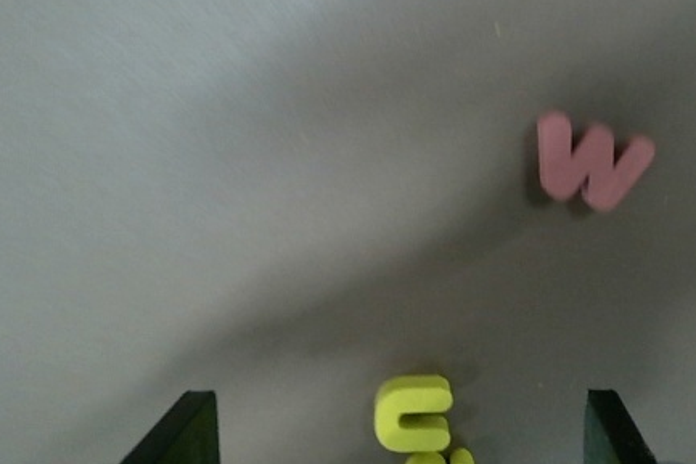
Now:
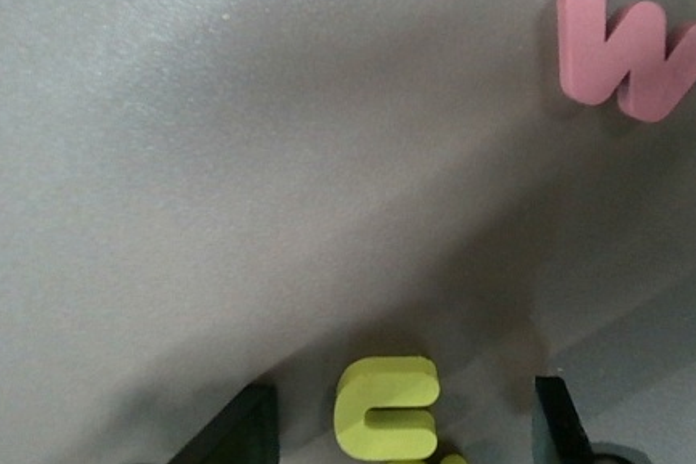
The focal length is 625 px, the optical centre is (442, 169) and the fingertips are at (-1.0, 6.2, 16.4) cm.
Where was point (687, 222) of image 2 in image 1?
[630, 279]
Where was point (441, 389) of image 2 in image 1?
[453, 400]
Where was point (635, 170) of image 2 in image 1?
[593, 242]
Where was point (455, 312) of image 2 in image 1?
[464, 343]
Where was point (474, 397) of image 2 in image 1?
[477, 405]
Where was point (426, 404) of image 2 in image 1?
[443, 411]
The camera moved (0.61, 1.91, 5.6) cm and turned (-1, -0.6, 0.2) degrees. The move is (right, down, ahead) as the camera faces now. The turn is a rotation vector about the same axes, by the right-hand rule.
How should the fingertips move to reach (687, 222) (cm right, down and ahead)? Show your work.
Same point in image 1: (630, 279)
Lens distortion: small
With the camera's turn undone = (630, 279) rotated by (1, 0.6, -0.2) degrees = (637, 267)
Parallax in x = 637 - 687 = -50 px
Pixels from centre = 637 - 442 = 195 px
Depth = (focal length * move right - pixels from centre * move ahead) / parallax = (625 * 0.61 - 195 * 5.6) / (-50) = (381.25 - 1092) / (-50) = -710.75 / (-50) = 14.2 cm
Right of the camera = (x - centre x) * depth / focal length = (687 - 442) * 14.2 / 625 = 5.6 cm
Down from the camera = (y - centre y) * depth / focal length = (222 - 169) * 14.2 / 625 = 1.2 cm
From the fingertips = (right, down, depth) - fingertips = (5.6, 1.2, 14.2) - (-1.0, 6.2, 16.4) = (6.6, -5.0, -2.2) cm
Between the fingers? no
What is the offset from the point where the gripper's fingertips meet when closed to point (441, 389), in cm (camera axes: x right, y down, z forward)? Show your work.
Same point in image 1: (453, 400)
Lens distortion: small
With the camera's turn undone = (453, 400) rotated by (1, 0.6, -0.2) degrees = (460, 388)
Parallax in x = 460 - 441 = 19 px
Pixels from centre = 460 - 442 = 18 px
Depth = (focal length * move right - pixels from centre * move ahead) / parallax = (625 * 0.61 - 18 * 5.6) / 19 = (381.25 - 100.8) / 19 = 280.45 / 19 = 14.8 cm
Right of the camera = (x - centre x) * depth / focal length = (441 - 442) * 14.8 / 625 = 0.0 cm
Down from the camera = (y - centre y) * depth / focal length = (389 - 169) * 14.8 / 625 = 5.2 cm
From the fingertips = (right, down, depth) - fingertips = (0.0, 5.2, 14.8) - (-1.0, 6.2, 16.4) = (1.0, -1.0, -1.6) cm
Between the fingers? maybe
